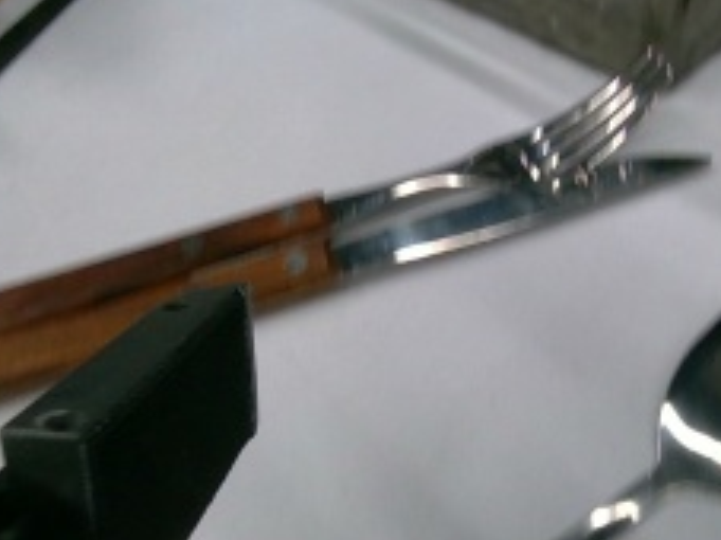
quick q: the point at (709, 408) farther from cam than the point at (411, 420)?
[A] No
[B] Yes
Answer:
A
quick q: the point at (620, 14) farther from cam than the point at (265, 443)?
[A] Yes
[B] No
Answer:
A
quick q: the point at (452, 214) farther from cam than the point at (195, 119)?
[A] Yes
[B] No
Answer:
B
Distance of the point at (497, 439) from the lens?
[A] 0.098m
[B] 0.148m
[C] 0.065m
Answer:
B
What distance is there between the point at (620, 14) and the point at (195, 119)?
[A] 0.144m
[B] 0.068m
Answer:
A
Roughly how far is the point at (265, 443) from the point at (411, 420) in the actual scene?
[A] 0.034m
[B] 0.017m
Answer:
A
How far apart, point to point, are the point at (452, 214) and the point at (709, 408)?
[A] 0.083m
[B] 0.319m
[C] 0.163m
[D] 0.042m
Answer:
A
